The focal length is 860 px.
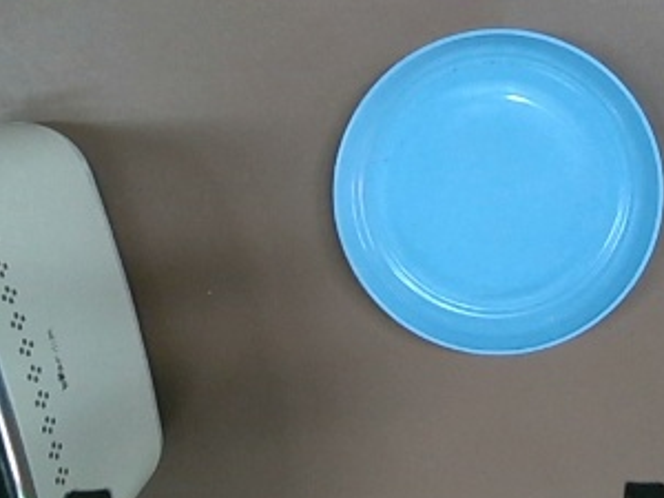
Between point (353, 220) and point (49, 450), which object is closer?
point (49, 450)

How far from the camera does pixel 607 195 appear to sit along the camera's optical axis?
512 millimetres

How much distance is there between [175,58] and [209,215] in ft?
0.33

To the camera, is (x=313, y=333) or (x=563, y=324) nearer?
(x=563, y=324)

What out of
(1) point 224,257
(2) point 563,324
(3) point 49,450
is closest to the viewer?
(3) point 49,450

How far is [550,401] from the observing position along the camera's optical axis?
55.6 centimetres

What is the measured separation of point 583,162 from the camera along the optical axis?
512 millimetres

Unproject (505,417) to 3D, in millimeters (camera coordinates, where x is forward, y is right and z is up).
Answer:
(562, 114, -110)

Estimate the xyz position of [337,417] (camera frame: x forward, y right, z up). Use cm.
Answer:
(57.6, 0.5, -11.0)

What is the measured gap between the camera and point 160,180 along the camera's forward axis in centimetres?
55.8

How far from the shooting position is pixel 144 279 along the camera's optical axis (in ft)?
1.88

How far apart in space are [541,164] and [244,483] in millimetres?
288

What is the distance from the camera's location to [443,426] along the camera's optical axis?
56.8cm

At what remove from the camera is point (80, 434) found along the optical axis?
462 millimetres

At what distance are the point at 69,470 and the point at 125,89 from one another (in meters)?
0.23

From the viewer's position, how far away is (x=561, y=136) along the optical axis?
51.0 cm

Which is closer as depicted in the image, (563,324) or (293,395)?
(563,324)

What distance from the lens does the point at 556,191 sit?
0.52m

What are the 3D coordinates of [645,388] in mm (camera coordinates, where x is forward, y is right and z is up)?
(545, 203, -91)

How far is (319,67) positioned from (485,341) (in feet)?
0.66

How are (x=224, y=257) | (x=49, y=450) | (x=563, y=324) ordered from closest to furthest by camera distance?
(x=49, y=450) → (x=563, y=324) → (x=224, y=257)

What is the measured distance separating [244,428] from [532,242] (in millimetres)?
226

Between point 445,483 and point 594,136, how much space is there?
249mm
